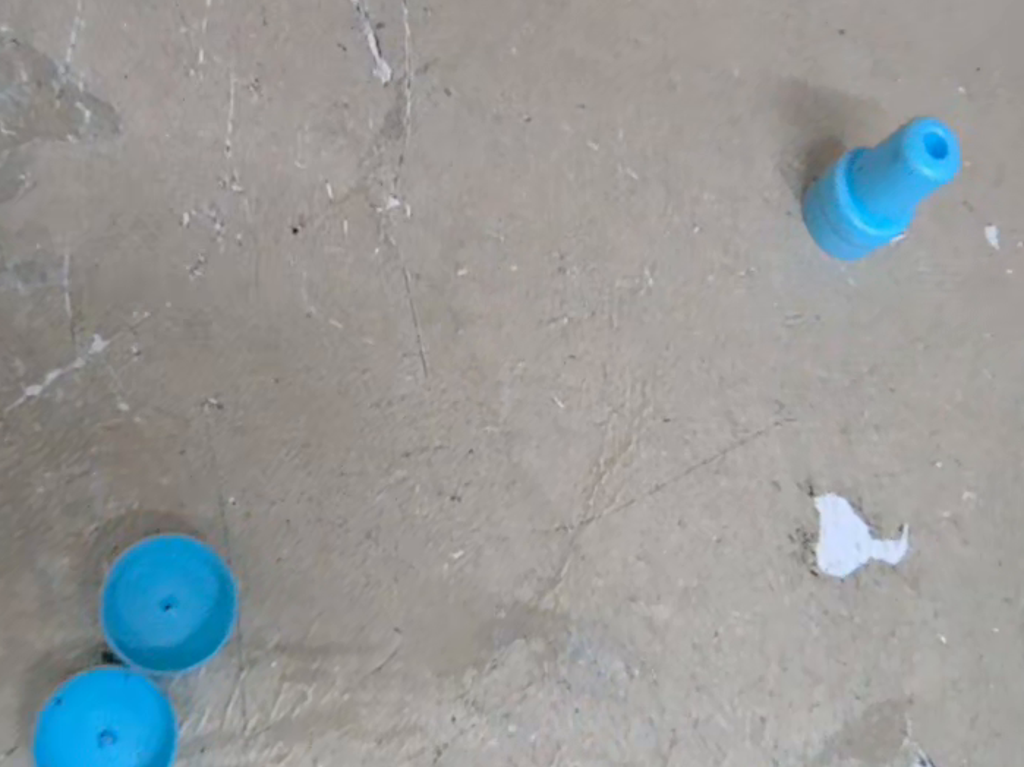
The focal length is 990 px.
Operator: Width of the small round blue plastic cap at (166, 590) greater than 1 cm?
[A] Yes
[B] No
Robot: A
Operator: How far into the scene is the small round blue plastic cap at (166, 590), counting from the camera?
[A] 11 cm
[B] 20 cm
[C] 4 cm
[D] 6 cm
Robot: B
